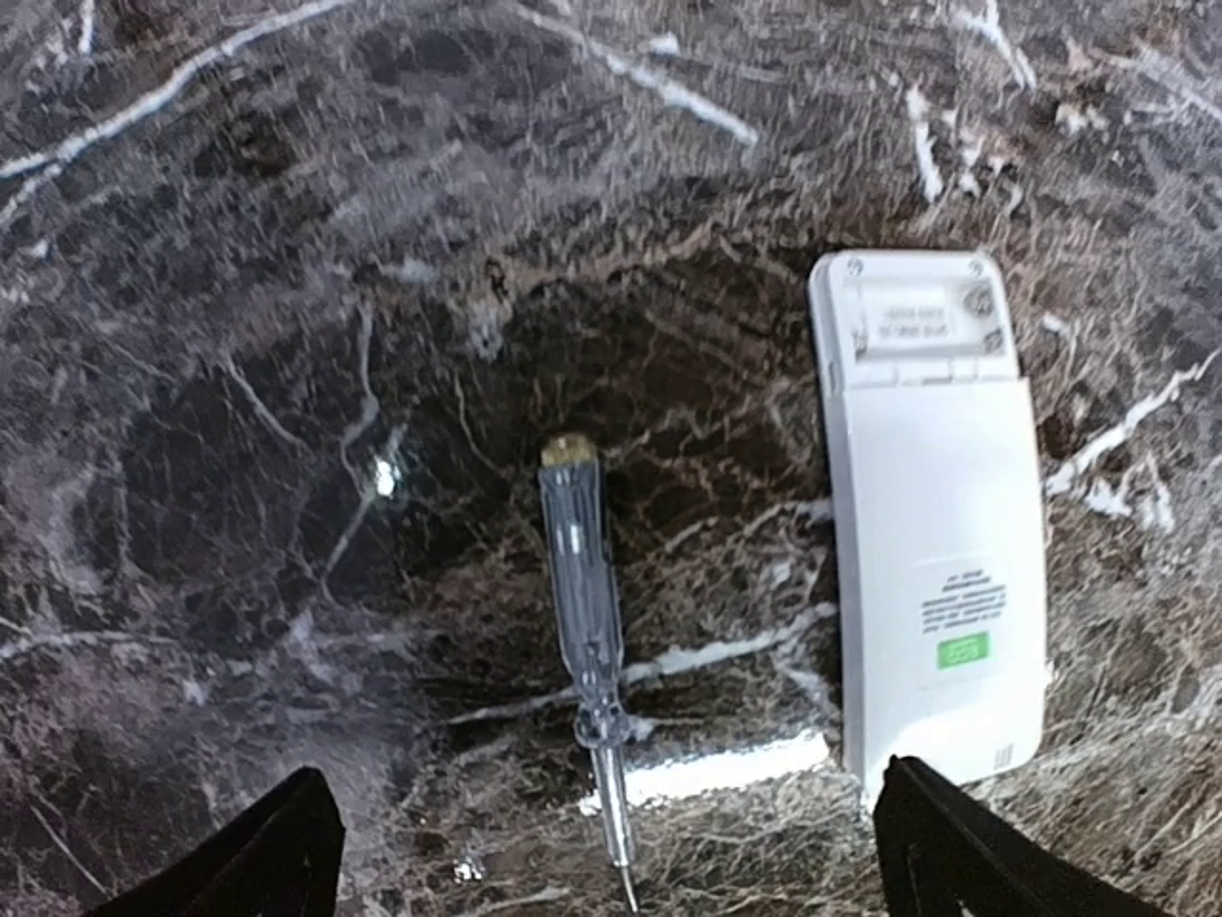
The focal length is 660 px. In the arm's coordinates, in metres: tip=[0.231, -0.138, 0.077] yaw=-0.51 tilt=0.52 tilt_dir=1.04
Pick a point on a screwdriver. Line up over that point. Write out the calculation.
Screwdriver: at (569, 476)
Spot straight below the gripper: (606, 706)
Gap right in the picture: about -0.008 m
Gap up in the picture: about 0.057 m
Picture right, in the arm's axes = (cos(yaw), sin(yaw)) = (cos(-0.51), sin(-0.51)) = (0.873, -0.488)
Picture up, in the arm's axes = (-sin(yaw), cos(yaw)) = (0.488, 0.873)
Move = gap right * picture right + gap up * picture up = -0.008 * (0.873, -0.488) + 0.057 * (0.488, 0.873) = (0.021, 0.054) m
Goal = tip + move = (0.231, -0.138) + (0.021, 0.054) = (0.252, -0.084) m
Distance to move = sqrt(0.021^2 + 0.054^2) = 0.058 m
Lined up to begin with (within 0.02 m)? 0.058 >= 0.02, so no
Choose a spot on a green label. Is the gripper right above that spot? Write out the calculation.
Green label: at (961, 650)
Spot straight below the gripper: (606, 706)
Gap right in the picture: about 0.085 m
Gap up in the picture: about 0.012 m
Picture right, in the arm's axes = (cos(yaw), sin(yaw)) = (cos(-0.51), sin(-0.51)) = (0.873, -0.488)
Picture up, in the arm's axes = (-sin(yaw), cos(yaw)) = (0.488, 0.873)
Move = gap right * picture right + gap up * picture up = 0.085 * (0.873, -0.488) + 0.012 * (0.488, 0.873) = (0.080, -0.031) m
Goal = tip + move = (0.231, -0.138) + (0.080, -0.031) = (0.311, -0.169) m
Distance to move = sqrt(0.080^2 + (-0.031)^2) = 0.086 m
Lined up (within 0.02 m)? 0.086 >= 0.02, so no
